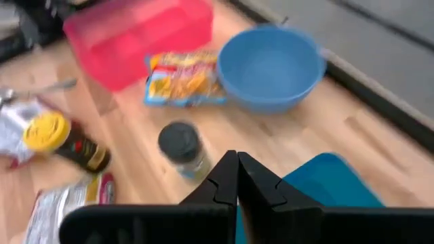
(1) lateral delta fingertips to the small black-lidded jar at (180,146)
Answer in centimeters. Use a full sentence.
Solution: In the left-right direction, the small black-lidded jar at (180,146) is displaced from the claw by 4.9 cm to the left.
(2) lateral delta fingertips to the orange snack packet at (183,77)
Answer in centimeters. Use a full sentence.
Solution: In the left-right direction, the orange snack packet at (183,77) is displaced from the claw by 6.5 cm to the left.
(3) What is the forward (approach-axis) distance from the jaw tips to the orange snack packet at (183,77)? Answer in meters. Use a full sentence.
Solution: The forward distance from the fingertips along the tool axis to the orange snack packet at (183,77) is 0.260 m.
